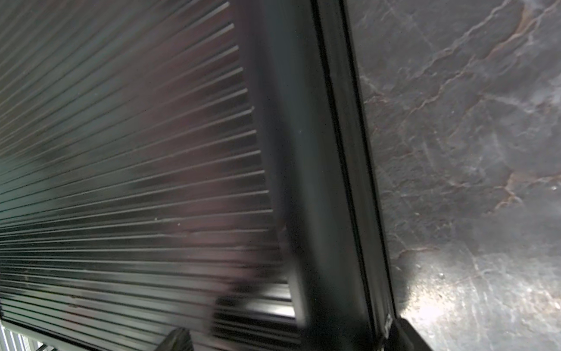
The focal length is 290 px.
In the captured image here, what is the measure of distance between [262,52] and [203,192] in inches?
1.78

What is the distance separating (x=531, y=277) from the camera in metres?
0.103

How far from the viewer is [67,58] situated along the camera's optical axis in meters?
0.126

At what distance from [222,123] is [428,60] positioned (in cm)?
8.1

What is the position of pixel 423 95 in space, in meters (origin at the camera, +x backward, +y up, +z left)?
(-0.113, 0.029, -0.056)

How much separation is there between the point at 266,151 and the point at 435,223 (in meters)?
0.083

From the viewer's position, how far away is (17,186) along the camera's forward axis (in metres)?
0.179

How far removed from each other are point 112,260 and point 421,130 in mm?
144

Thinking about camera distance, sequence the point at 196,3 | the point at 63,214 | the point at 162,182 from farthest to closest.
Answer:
the point at 63,214 > the point at 162,182 > the point at 196,3

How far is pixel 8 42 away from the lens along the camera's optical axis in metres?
0.153

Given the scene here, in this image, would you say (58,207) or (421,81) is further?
(58,207)

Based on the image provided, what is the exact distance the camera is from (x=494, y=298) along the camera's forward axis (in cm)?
11.0

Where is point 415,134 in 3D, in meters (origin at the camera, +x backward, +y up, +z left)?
(-0.116, 0.015, -0.054)

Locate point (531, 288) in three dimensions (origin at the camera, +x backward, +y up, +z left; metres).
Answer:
(-0.104, -0.039, -0.093)

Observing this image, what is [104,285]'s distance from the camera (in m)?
0.139

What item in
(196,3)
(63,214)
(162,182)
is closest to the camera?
(196,3)

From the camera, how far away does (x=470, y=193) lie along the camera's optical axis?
109 millimetres

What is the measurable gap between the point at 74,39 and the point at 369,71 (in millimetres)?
121

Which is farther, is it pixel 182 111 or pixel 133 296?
pixel 133 296

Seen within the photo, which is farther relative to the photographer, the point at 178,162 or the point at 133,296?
the point at 133,296

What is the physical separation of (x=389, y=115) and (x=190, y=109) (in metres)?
0.079

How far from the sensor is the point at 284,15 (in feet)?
0.232

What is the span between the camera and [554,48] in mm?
92
